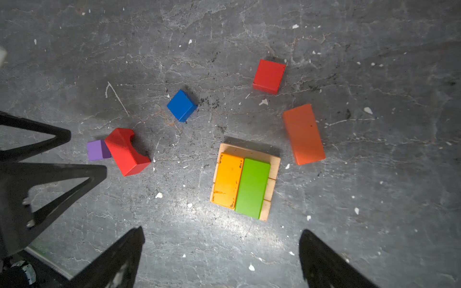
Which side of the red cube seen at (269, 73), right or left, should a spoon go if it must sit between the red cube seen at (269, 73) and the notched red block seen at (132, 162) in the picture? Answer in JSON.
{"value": "left"}

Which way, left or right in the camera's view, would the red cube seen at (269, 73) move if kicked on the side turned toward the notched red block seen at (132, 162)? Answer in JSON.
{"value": "right"}

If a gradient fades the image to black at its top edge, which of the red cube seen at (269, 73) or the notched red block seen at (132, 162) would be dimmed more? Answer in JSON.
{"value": "the red cube"}

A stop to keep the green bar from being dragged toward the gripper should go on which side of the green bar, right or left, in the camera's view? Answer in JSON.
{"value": "left"}

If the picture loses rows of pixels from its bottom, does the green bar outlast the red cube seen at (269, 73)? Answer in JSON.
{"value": "no"}

